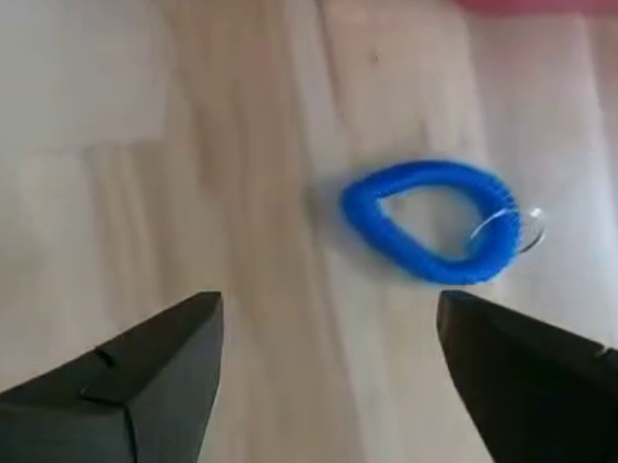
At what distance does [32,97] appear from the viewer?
0.128 meters

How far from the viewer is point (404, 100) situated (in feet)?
0.543

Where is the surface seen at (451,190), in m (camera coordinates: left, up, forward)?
(-0.048, 0.014, 0.173)

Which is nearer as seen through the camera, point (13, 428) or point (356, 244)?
point (13, 428)

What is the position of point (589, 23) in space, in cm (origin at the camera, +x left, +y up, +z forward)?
(-10.1, 7.5, 18.8)

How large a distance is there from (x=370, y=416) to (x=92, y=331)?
3.63 inches

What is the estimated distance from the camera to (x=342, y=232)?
16.2cm

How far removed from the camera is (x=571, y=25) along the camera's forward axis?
0.185m

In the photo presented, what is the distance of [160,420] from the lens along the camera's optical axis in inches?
2.78

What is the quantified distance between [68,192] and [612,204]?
0.187 meters

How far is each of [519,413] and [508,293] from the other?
0.347 feet

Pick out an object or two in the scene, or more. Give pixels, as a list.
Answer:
- blue ring (434,223)

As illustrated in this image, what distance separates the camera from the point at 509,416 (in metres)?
0.084

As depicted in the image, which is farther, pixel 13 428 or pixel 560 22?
pixel 560 22

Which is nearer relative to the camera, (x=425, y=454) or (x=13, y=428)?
(x=13, y=428)

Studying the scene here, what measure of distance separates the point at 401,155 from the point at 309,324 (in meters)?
0.062

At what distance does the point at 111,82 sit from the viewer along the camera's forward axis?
13.4 cm

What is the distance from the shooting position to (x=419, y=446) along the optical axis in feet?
0.573
